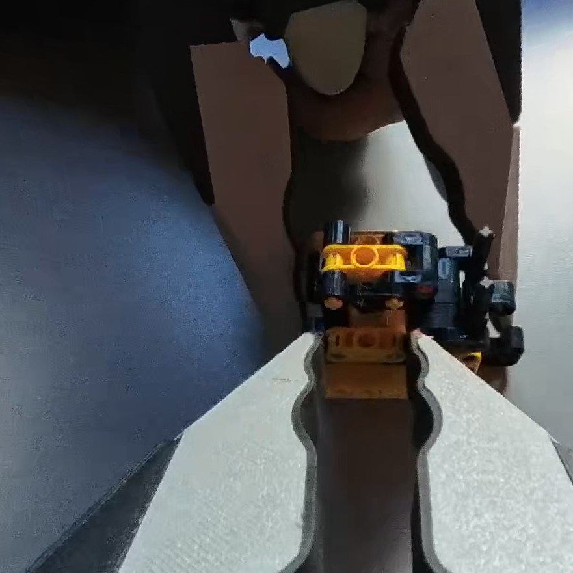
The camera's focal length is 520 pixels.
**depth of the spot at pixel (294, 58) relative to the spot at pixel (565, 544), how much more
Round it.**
Looks like 13cm.

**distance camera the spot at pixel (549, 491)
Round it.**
I'd say 7cm.

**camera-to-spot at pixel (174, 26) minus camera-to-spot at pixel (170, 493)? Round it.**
The spot at pixel (174, 26) is 8cm farther back.

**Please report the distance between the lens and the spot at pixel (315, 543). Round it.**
Close to 7cm.

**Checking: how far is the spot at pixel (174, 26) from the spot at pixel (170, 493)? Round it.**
The distance is about 13cm.

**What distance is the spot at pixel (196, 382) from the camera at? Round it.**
Approximately 19cm.

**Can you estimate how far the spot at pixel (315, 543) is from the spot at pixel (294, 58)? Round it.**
That's roughly 16cm.

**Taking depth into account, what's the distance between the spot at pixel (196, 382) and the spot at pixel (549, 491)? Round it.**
Somewhere around 14cm.

